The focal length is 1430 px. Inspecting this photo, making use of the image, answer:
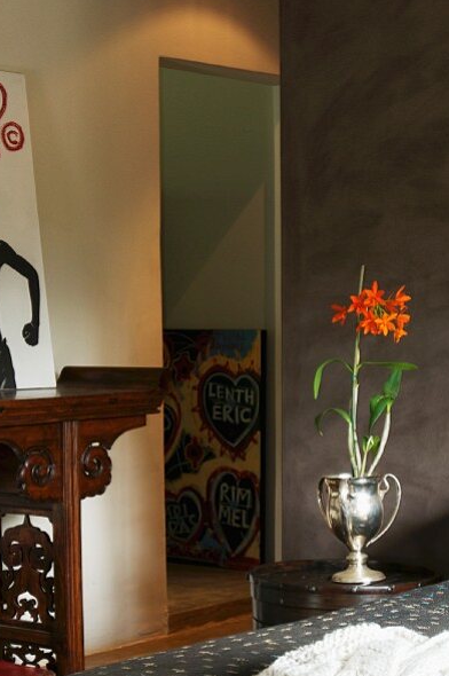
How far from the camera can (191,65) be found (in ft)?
17.0

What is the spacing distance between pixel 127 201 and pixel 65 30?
60 centimetres

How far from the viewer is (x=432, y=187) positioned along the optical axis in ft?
12.5

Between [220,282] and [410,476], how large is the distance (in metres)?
2.52

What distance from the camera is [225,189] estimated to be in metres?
6.16

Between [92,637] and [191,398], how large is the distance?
178 centimetres

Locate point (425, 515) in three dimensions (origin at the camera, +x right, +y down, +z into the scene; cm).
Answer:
(53, 47, 379)

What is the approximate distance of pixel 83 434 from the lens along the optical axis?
4.02 metres

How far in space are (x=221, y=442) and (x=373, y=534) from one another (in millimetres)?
2795

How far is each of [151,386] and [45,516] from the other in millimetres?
494

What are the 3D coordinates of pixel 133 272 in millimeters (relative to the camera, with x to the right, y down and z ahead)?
(-313, -225, 4937)

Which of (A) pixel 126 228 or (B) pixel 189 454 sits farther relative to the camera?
(B) pixel 189 454

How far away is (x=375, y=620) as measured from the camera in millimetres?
2597

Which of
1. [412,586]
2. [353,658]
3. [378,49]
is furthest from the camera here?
[378,49]

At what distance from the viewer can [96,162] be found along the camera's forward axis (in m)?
4.79

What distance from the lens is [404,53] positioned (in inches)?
152

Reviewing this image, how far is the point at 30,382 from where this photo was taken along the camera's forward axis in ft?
14.6

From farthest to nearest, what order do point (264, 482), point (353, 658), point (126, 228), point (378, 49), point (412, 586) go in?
point (264, 482), point (126, 228), point (378, 49), point (412, 586), point (353, 658)

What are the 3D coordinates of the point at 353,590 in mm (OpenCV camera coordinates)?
(289, 565, 3184)

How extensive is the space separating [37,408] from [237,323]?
2416 mm

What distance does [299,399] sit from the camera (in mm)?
4026

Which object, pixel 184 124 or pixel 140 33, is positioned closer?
pixel 140 33

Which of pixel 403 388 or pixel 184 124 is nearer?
pixel 403 388
